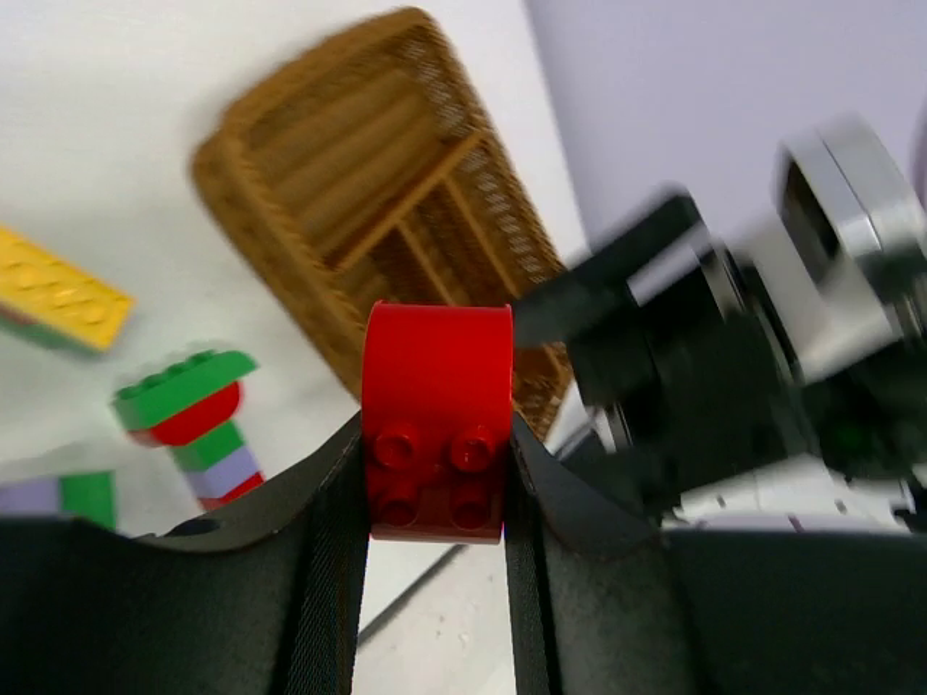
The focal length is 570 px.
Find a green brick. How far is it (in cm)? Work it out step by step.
Position in the image: (223, 440)
Edge pixels: (178, 463), (240, 434)
Span in the image = sqrt((240 - 178)^2 + (463 - 434)^2) = 68 px
True span: about 3.9 cm
Depth = focal length * true span / span in the image = 570 * 3.9 / 68 = 32.7 cm
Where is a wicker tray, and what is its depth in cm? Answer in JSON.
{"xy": [358, 180], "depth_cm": 49.0}
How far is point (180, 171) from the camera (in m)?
0.377
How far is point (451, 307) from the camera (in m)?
0.128
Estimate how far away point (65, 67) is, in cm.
33.1
